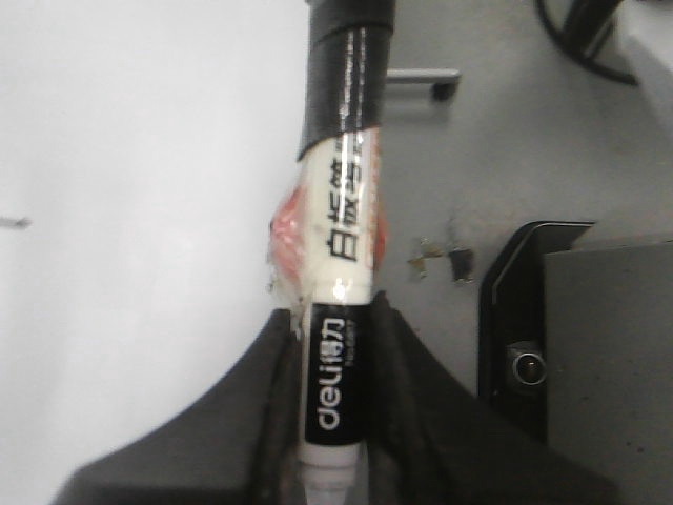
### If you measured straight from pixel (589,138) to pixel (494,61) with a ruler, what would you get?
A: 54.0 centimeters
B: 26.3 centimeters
B

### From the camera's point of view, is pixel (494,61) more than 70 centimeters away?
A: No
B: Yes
B

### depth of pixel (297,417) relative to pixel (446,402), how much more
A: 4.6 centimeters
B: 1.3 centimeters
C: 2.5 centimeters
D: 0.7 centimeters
C

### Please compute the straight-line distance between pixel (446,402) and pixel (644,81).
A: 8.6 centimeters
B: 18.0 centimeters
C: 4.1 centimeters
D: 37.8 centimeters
D

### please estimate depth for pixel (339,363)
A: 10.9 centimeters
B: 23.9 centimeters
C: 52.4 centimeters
A

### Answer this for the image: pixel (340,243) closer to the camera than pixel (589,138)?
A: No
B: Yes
B

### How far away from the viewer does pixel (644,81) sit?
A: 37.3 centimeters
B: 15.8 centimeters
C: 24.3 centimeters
A

